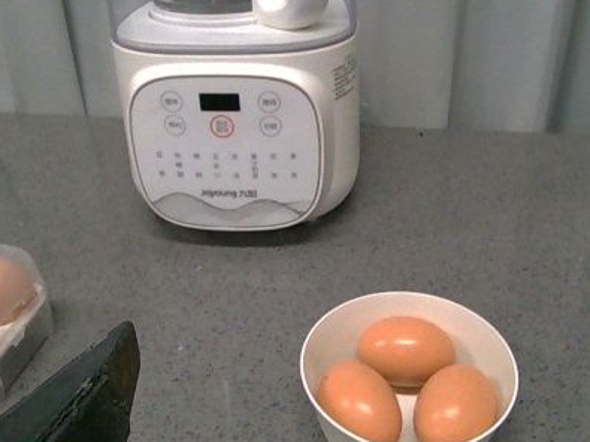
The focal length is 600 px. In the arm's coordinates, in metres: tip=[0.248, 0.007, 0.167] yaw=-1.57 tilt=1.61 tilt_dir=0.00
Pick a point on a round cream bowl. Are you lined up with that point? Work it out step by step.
Round cream bowl: at (410, 438)
Going straight down, the gripper lands: below the image
Offset right in the image: about 0.036 m
Offset up in the image: about 0.153 m
Image right, in the arm's axes = (cos(yaw), sin(yaw)) = (cos(-1.57), sin(-1.57)) = (0.001, -1.000)
Image up, in the arm's axes = (-sin(yaw), cos(yaw)) = (1.000, 0.001)
Move = offset right * image right + offset up * image up = 0.036 * (0.001, -1.000) + 0.153 * (1.000, 0.001) = (0.153, -0.036) m
Goal = tip + move = (0.248, 0.007) + (0.153, -0.036) = (0.401, -0.029) m
Distance to move = sqrt(0.153^2 + (-0.036)^2) = 0.157 m
Lined up (within 0.02 m)? 0.157 >= 0.02, so no
